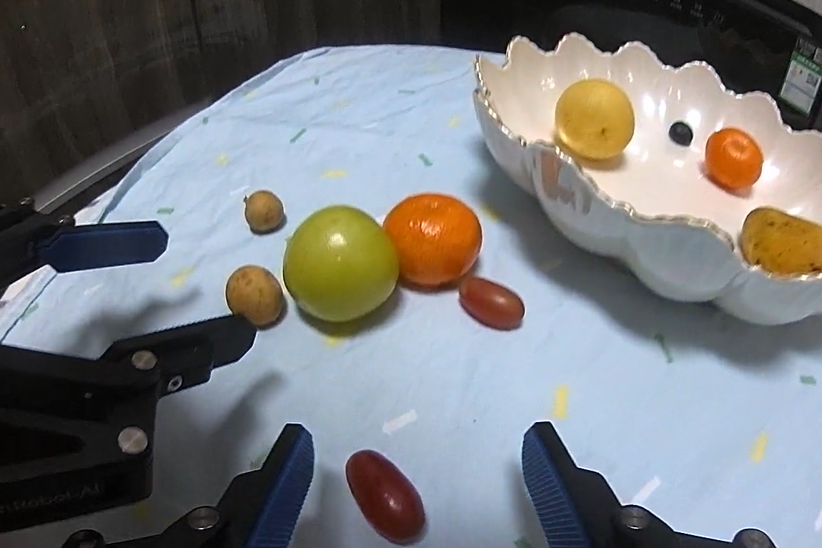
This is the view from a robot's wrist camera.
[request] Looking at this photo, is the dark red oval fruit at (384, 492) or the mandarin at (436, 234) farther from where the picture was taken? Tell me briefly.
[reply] The mandarin.
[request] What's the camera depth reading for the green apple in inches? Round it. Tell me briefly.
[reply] Somewhere near 6 inches.
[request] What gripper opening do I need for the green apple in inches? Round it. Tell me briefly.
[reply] Approximately 2 inches.
